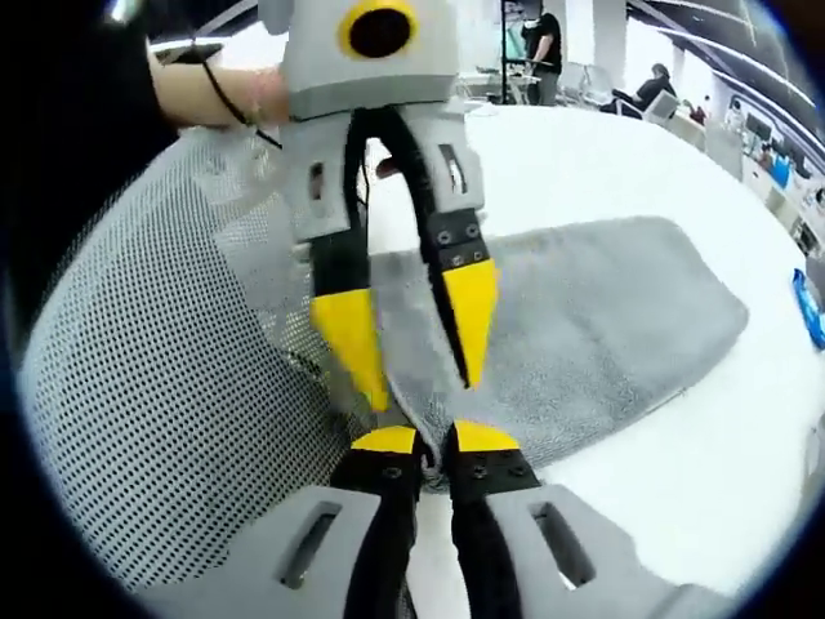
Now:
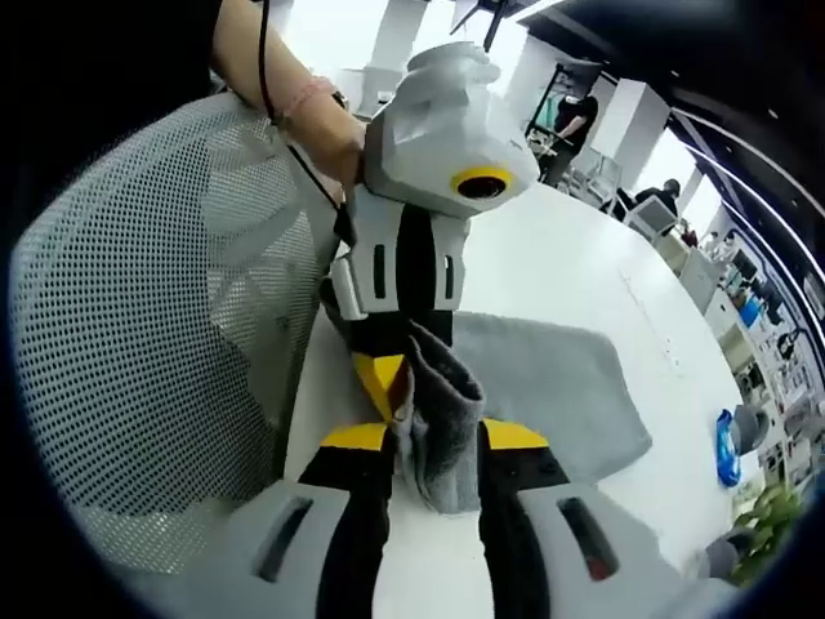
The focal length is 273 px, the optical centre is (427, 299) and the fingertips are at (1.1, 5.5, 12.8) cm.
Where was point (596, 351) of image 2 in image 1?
[660, 233]
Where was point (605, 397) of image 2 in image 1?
[685, 278]
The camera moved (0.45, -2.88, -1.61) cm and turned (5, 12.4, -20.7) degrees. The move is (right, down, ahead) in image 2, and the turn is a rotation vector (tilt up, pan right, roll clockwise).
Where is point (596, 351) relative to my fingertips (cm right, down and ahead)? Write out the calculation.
Match in image 1: (660, 233)
Lens distortion: too large to triangulate
Depth ≈ 29.9 cm
Right of the camera ≈ 21.7 cm
Down from the camera ≈ 6.7 cm
Offset = (right, down, depth) - fingertips = (21.7, 6.7, 29.9) - (1.1, 5.5, 12.8) = (20.6, 1.2, 17.1) cm
Between the fingers? no
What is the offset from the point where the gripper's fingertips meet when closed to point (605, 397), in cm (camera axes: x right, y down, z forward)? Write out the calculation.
Match in image 1: (685, 278)
Lens distortion: too large to triangulate
Depth ≈ 24.9 cm
Right of the camera ≈ 20.3 cm
Down from the camera ≈ 11.2 cm
Offset = (right, down, depth) - fingertips = (20.3, 11.2, 24.9) - (1.1, 5.5, 12.8) = (19.2, 5.7, 12.1) cm
Between the fingers? no
